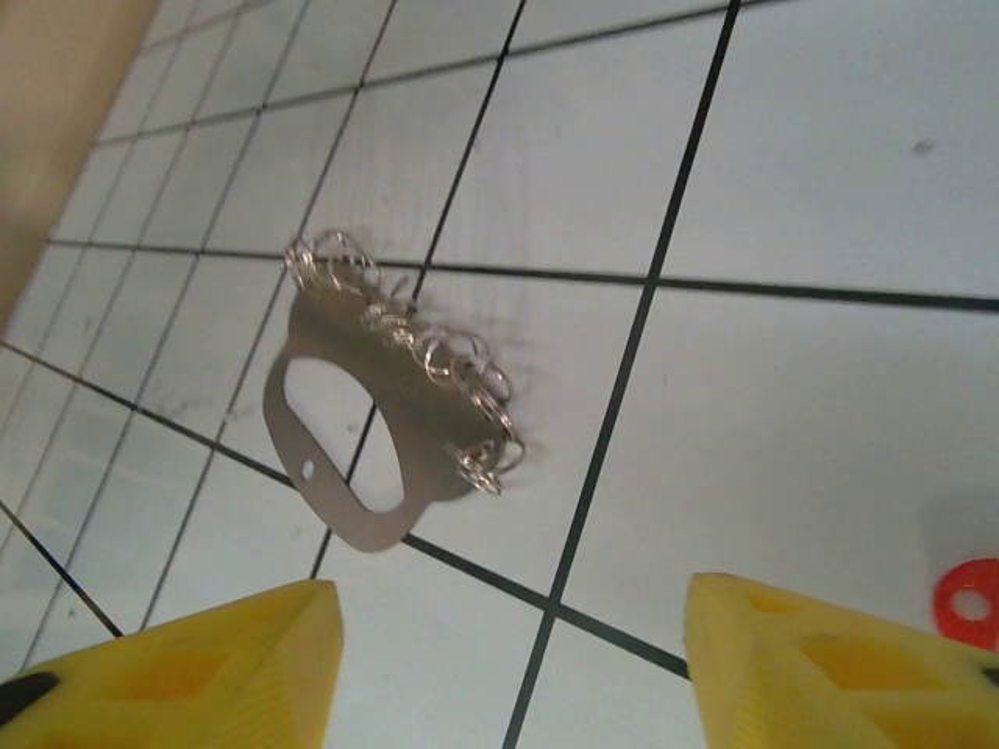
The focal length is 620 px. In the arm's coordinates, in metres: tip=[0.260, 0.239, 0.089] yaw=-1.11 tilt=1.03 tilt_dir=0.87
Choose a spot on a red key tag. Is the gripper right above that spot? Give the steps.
Red key tag: pixel (965, 593)
Going straight down, the gripper lands at: (688, 630)
Gap right in the picture ≈ 0.058 m
Gap up in the picture ≈ 0.005 m
Picture right, in the arm's axes = (cos(yaw), sin(yaw)) = (cos(-1.11), sin(-1.11)) = (0.445, -0.896)
Picture up, in the arm's axes = (-sin(yaw), cos(yaw)) = (0.896, 0.445)
Move = gap right · picture right + gap up · picture up = 0.058 · (0.445, -0.896) + 0.005 · (0.896, 0.445) = (0.030, -0.050) m
New position = tip + move = (0.260, 0.239) + (0.030, -0.050) = (0.290, 0.189) m
Distance to move = √(0.030² + (-0.050)²) = 0.058 m
Lined up (within 0.02 m)? 0.058 ≥ 0.02, so no
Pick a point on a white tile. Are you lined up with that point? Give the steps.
White tile: pixel (567, 183)
Going straight down, the gripper lands at: (688, 630)
Gap right in the picture ≈ -0.020 m
Gap up in the picture ≈ 0.149 m
Picture right, in the arm's axes = (cos(yaw), sin(yaw)) = (cos(-1.11), sin(-1.11)) = (0.445, -0.896)
Picture up, in the arm's axes = (-sin(yaw), cos(yaw)) = (0.896, 0.445)
Move = gap right · picture right + gap up · picture up = -0.020 · (0.445, -0.896) + 0.149 · (0.896, 0.445) = (0.125, 0.084) m
New position = tip + move = (0.260, 0.239) + (0.125, 0.084) = (0.385, 0.323) m
Distance to move = √(0.125² + 0.084²) = 0.151 m
Lined up (within 0.02 m)? 0.151 ≥ 0.02, so no
